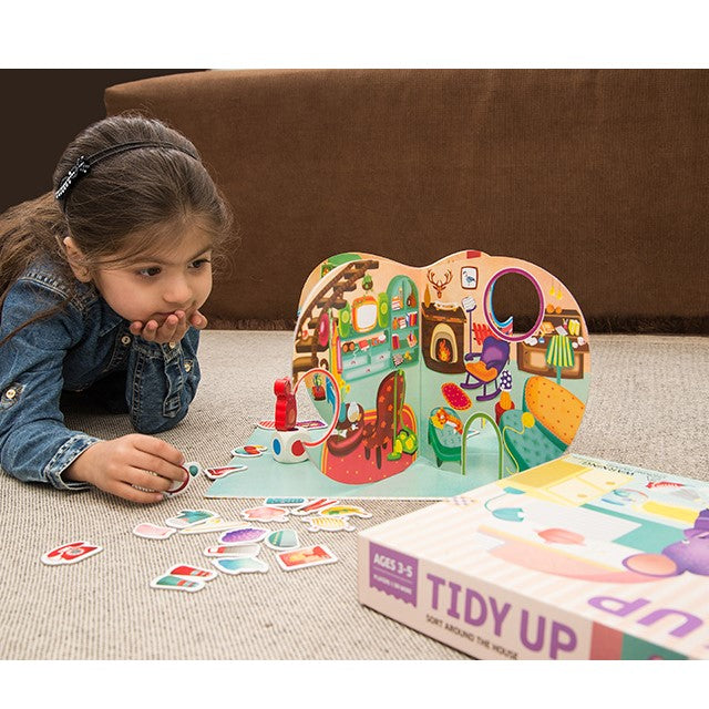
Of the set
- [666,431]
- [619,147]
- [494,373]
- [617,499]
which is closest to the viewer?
[617,499]

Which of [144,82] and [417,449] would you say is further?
[144,82]

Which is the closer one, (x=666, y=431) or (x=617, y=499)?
(x=617, y=499)

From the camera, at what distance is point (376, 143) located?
77.9 inches

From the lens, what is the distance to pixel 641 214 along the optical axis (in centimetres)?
189

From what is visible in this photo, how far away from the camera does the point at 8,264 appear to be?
3.93ft

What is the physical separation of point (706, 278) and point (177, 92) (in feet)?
4.29

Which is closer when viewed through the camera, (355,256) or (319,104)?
(355,256)

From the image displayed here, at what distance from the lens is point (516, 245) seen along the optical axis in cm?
195

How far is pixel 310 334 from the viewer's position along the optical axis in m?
0.96

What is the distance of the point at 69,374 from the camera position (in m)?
1.24

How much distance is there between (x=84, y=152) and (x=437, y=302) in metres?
0.49

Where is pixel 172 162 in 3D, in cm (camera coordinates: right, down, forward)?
(-23, -24, 108)

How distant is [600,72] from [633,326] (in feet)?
1.84

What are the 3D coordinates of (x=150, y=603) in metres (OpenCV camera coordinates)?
(-0.17, 0.21, 0.73)

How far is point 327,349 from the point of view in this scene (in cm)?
97

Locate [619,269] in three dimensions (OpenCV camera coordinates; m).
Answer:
(0.59, -0.19, 1.92)

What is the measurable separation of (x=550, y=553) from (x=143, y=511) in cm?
47

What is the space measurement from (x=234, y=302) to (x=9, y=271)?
3.22 feet

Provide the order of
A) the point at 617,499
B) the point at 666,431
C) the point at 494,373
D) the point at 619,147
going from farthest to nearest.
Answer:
the point at 619,147
the point at 666,431
the point at 494,373
the point at 617,499

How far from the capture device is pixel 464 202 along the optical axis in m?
1.96

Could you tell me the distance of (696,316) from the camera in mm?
1911

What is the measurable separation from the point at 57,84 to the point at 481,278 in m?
1.58
